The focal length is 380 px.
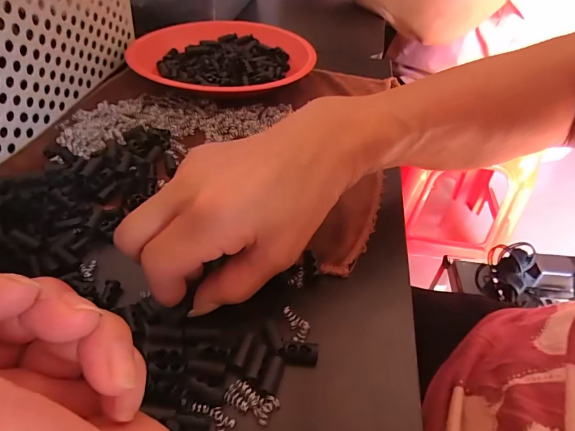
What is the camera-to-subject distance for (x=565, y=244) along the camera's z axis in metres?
1.52

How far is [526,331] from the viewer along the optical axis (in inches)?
12.49

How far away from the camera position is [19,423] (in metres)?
0.09

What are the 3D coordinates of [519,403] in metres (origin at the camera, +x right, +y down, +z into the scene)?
(0.160, 0.129, 0.260)

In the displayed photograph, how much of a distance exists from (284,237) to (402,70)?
30.90 inches

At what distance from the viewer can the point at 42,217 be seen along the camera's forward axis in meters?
0.24

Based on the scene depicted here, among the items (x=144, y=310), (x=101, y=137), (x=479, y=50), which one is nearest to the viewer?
(x=144, y=310)

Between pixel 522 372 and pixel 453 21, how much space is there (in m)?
0.52

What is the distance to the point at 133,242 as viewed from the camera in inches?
7.52

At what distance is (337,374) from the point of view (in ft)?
1.04

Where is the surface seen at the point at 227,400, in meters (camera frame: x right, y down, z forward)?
(-0.029, 0.090, 0.184)

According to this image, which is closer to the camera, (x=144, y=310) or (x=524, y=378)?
(x=144, y=310)

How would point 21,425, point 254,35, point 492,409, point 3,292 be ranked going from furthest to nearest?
point 254,35 → point 492,409 → point 3,292 → point 21,425

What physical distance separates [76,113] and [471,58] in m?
0.69

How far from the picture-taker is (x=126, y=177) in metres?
0.28

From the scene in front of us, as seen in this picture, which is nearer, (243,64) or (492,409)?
(492,409)

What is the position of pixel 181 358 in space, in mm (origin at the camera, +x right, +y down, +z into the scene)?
(-54, 73, 192)

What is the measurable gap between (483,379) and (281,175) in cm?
25.5

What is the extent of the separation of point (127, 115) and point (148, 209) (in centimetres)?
20.7

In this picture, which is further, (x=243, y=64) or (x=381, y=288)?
(x=243, y=64)

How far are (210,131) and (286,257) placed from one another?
190 millimetres

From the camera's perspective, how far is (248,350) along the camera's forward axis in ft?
0.64

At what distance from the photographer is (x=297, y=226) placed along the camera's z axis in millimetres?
189
